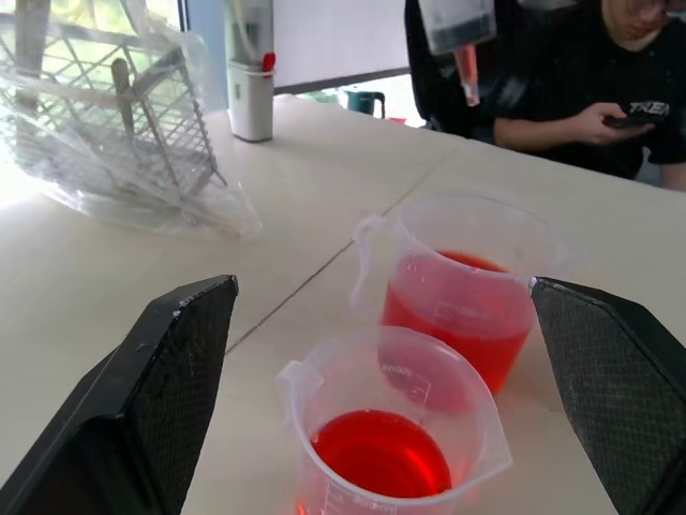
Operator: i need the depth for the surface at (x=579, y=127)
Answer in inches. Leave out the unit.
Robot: 36.3
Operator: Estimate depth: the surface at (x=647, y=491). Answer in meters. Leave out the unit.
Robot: 0.062
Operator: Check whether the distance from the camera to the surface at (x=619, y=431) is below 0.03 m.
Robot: no
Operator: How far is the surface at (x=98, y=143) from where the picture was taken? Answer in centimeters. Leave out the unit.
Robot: 33.1
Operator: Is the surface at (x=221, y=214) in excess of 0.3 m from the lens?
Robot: yes
